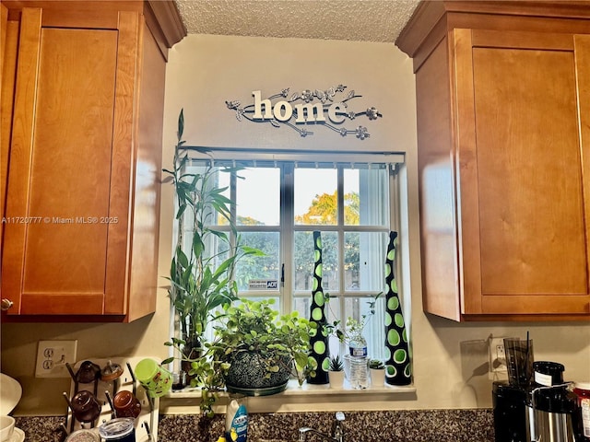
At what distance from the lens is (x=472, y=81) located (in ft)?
3.79

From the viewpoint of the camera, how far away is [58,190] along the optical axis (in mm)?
1051

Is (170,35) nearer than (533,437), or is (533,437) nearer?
(533,437)

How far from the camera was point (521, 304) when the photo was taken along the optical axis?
1088 millimetres

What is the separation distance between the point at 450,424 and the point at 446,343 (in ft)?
1.02

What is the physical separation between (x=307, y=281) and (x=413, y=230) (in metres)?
0.52

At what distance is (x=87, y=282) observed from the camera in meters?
1.02

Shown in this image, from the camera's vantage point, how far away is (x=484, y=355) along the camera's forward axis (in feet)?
4.48

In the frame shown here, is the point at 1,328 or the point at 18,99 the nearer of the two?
the point at 18,99

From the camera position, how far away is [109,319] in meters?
1.04

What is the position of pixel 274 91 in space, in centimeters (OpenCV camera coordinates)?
(-9, -57, 146)

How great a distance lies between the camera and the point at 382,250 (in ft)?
5.12

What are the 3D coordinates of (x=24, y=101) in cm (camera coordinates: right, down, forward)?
(-87, -38, 107)

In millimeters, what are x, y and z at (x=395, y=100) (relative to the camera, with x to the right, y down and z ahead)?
(452, -538, 1479)

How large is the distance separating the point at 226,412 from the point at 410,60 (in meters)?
1.66

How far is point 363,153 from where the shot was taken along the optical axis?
1459 millimetres

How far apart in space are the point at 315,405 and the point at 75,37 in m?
1.59

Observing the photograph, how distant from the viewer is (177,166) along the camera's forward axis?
1398 mm

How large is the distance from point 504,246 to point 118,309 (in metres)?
1.26

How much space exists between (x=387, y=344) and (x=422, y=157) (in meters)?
0.81

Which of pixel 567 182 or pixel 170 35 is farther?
pixel 170 35
